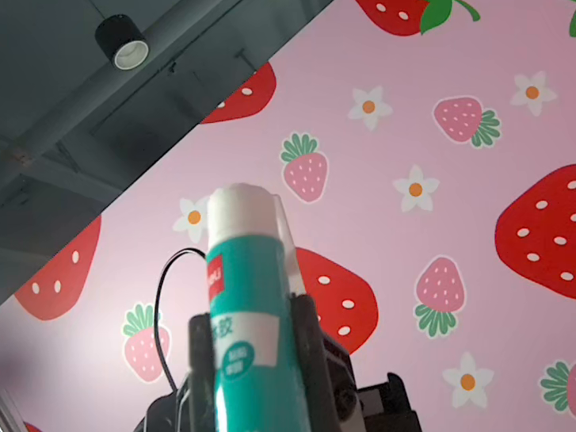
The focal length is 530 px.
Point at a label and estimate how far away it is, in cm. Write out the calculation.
Position in the image: (259, 386)
Opposite edges: (215, 361), (296, 348)
Size in pixels = √((296 − 215)² + (361 − 348)²) = 82 px
True size ≈ 1.7 cm
Depth = focal length × true size ÷ size in pixels = 530 × 1.7 ÷ 82 = 11.0 cm
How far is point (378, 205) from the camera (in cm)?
71.8
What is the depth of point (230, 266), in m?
0.118
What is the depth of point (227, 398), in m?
0.108
